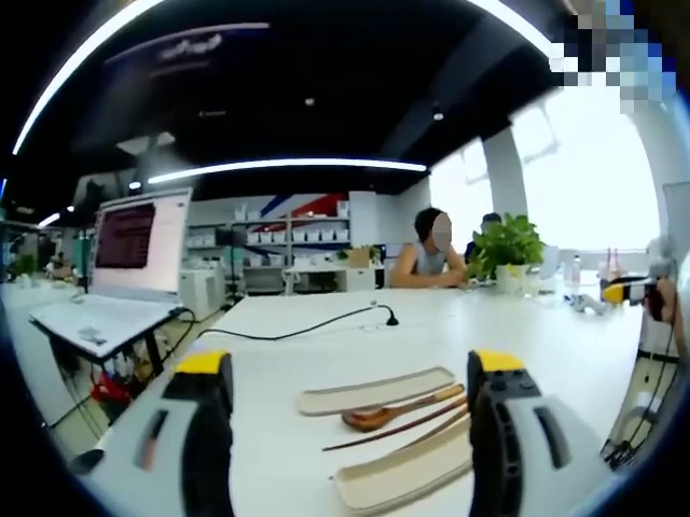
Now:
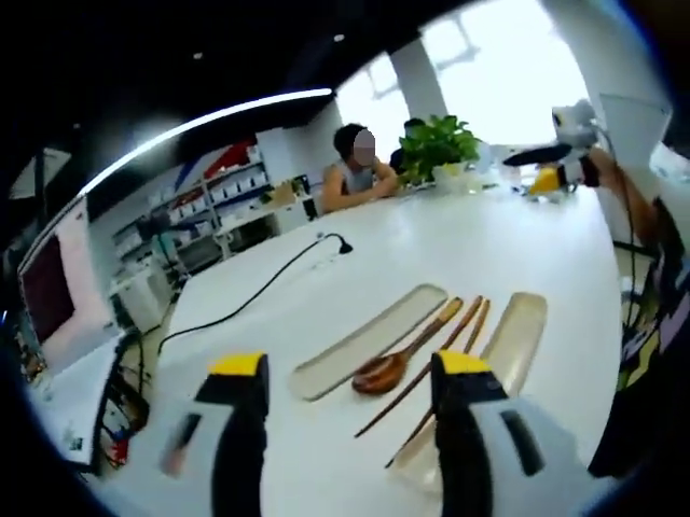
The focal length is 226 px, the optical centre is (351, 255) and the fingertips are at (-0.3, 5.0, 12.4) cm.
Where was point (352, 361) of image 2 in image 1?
[353, 401]
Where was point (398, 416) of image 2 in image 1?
[365, 449]
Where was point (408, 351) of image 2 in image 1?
[398, 410]
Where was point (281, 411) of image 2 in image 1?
[278, 415]
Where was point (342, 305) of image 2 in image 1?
[367, 362]
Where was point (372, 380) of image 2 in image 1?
[357, 418]
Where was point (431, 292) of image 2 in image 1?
[443, 375]
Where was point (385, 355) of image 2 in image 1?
[380, 407]
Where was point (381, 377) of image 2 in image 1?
[366, 419]
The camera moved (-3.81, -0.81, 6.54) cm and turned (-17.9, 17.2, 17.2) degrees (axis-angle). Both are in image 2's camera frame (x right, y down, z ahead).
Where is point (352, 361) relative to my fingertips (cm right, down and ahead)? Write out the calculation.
In image 1: (353, 401)
Lens distortion: too large to triangulate
Depth by eye ≈ 24.7 cm
Right of the camera ≈ 0.1 cm
Down from the camera ≈ 12.5 cm
From the fingertips = (right, down, depth) - fingertips = (0.1, 12.5, 24.7) - (-0.3, 5.0, 12.4) = (0.4, 7.5, 12.3) cm
If I closed now, would that point be between the fingertips? no
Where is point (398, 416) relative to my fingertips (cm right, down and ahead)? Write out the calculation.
In image 1: (365, 449)
Lens distortion: too large to triangulate
Depth by eye ≈ 16.4 cm
Right of the camera ≈ 4.3 cm
Down from the camera ≈ 14.7 cm
From the fingertips = (right, down, depth) - fingertips = (4.3, 14.7, 16.4) - (-0.3, 5.0, 12.4) = (4.6, 9.7, 4.0) cm
If I closed now, would that point be between the fingertips? no
